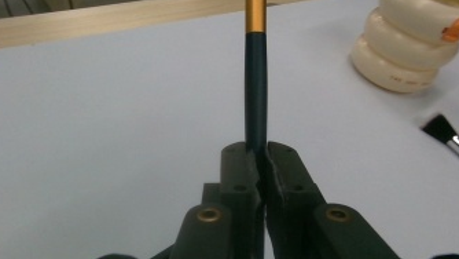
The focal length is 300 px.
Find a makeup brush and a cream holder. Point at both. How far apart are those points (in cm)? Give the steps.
Makeup brush: at (439, 128), depth ~ 30.1 cm
Cream holder: at (429, 14), depth ~ 27.9 cm
Difference across the image ~ 10.9 cm
Depth difference = 30.1 - 27.9 = 2.2 cm
Distance = sqrt(difference across the image**2 + depth difference**2) = sqrt(10.9**2 + 2.2**2) = 11.1 cm
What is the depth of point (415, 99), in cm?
34.6
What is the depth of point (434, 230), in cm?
23.2
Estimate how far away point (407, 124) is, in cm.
31.3
